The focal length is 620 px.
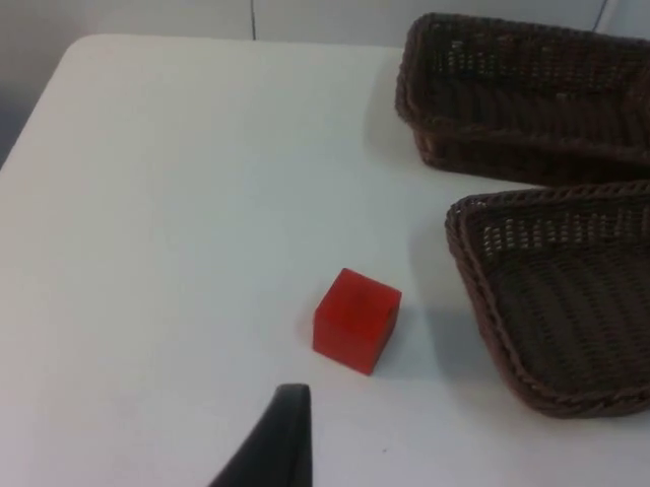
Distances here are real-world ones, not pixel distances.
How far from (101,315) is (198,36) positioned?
40.1 centimetres

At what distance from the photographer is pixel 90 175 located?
1.929ft

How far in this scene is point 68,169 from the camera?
0.591 meters

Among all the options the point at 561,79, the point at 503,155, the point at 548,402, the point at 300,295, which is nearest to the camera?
the point at 548,402

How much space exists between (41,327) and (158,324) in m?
0.087

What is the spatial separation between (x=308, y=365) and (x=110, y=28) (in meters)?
0.506

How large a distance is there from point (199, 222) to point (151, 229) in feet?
0.135

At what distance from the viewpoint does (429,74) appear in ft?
2.211

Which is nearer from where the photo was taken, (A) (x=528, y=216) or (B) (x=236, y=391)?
(B) (x=236, y=391)

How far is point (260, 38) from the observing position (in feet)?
2.444

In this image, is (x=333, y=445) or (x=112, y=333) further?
(x=112, y=333)

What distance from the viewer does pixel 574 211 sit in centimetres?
51.3

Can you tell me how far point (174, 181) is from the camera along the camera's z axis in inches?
23.14

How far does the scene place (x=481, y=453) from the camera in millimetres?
428

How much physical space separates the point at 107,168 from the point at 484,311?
378 mm

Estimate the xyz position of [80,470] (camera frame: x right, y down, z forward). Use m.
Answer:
(-0.161, 0.140, 0.408)

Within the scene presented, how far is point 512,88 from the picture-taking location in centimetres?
68.1

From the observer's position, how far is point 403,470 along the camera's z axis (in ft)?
1.370

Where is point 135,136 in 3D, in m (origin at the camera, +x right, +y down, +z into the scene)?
(-0.193, -0.119, 0.627)

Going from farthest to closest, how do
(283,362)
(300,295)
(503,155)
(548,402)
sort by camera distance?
(503,155) > (300,295) > (283,362) > (548,402)

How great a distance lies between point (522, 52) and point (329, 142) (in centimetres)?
23.0

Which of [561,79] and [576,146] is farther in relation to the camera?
[561,79]

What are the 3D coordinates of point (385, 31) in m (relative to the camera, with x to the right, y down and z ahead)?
(0.067, -0.262, 0.736)
